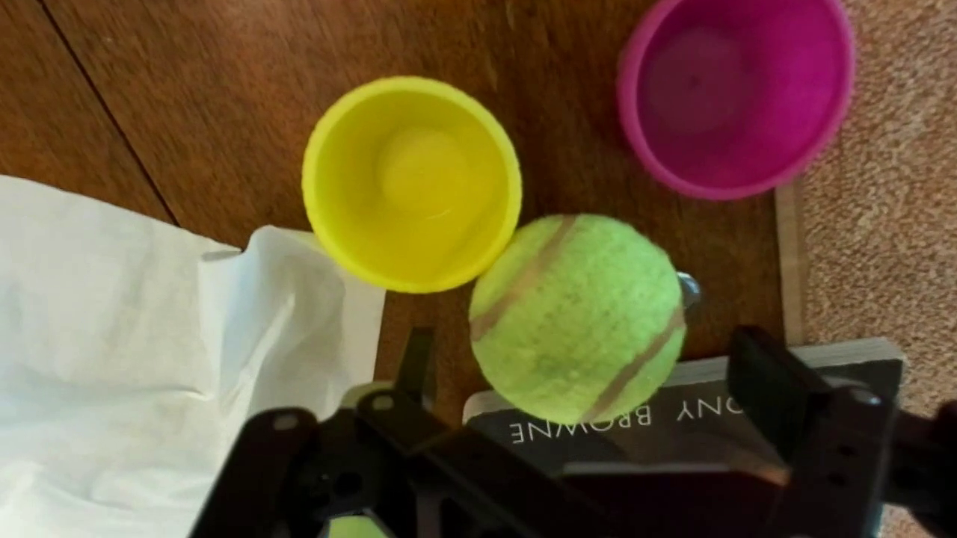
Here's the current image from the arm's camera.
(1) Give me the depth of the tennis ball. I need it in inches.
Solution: ~5.4 inches
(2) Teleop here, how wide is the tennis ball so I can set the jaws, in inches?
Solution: ~2.2 inches
